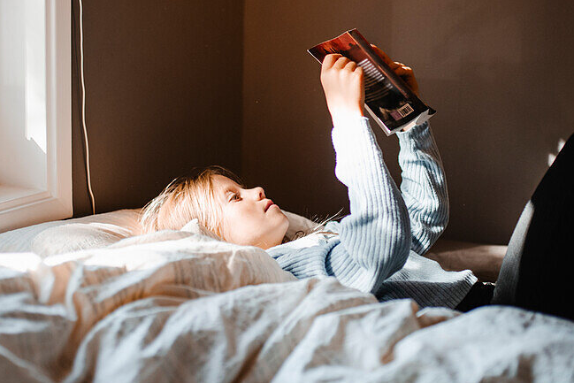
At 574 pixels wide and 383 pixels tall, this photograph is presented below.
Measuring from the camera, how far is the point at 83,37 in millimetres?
1656

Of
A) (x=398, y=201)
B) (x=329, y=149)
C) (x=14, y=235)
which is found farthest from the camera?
(x=329, y=149)

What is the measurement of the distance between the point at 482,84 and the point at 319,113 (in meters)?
0.52

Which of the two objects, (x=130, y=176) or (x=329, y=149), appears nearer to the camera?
(x=130, y=176)

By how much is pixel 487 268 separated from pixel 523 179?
0.32 meters

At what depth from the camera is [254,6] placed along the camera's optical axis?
230cm

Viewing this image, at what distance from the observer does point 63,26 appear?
1.57m

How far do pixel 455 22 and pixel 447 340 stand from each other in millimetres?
1478

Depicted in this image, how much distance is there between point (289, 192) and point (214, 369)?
164 centimetres

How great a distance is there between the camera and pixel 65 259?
1036mm

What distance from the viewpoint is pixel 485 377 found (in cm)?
70

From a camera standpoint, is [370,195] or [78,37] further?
[78,37]

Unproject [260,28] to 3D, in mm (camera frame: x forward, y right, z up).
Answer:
(2307, -88, 538)

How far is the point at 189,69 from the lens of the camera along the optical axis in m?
2.07

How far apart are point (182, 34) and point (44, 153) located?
612mm

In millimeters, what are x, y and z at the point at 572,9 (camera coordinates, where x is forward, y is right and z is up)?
(1919, 794, 506)

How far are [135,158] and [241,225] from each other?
0.52m

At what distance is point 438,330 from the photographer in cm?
80

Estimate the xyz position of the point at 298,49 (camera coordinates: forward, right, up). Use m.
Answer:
(2.26, 0.04, 0.46)

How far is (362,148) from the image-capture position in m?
1.25

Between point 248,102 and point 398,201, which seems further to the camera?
point 248,102

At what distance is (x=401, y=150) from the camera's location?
1510 millimetres

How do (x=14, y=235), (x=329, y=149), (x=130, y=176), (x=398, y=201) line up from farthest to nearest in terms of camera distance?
(x=329, y=149) → (x=130, y=176) → (x=14, y=235) → (x=398, y=201)
